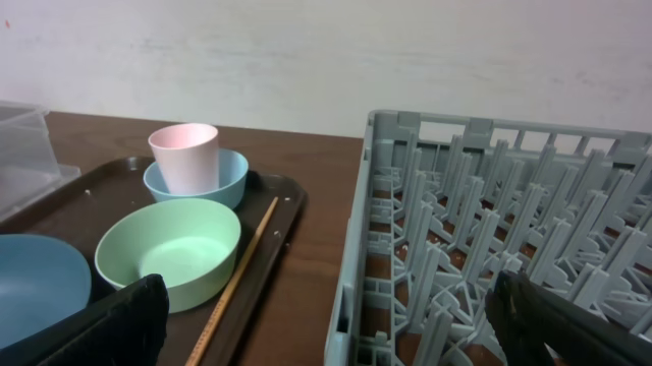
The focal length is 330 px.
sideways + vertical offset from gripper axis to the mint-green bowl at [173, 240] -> Left by 15.5 cm and down by 12.5 cm
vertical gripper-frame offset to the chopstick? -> Down by 14.4 cm
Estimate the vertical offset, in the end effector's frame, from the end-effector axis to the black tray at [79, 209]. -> Down by 12.4 cm
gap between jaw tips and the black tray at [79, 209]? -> Around 42.0 cm
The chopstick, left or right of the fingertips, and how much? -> Left by 9.2 cm
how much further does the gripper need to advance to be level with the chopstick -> Around 10.3 cm
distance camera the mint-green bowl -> Around 33.9 cm
